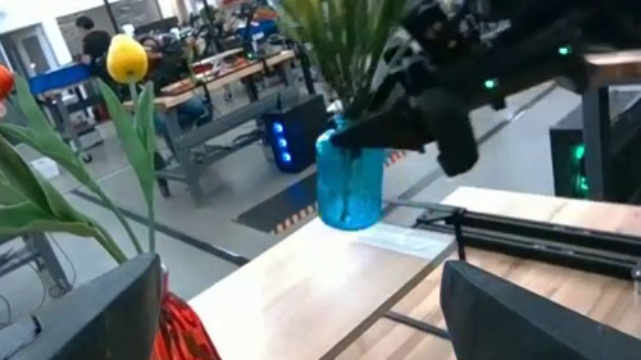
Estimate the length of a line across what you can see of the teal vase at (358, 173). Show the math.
Physical size: about 6.2 cm
Endpoints: (318, 173), (382, 173)
Size in pixels = 382 - 318 = 64 px
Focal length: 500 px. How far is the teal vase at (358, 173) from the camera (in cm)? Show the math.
Depth = focal length * physical size / size in pixels = 500 * 6.2 / 64 = 48.4 cm
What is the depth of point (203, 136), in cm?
365.1
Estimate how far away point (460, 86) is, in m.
0.40
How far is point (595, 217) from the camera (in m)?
0.74
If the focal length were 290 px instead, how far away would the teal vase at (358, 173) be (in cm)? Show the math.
Depth = focal length * physical size / size in pixels = 290 * 6.2 / 64 = 28.1 cm
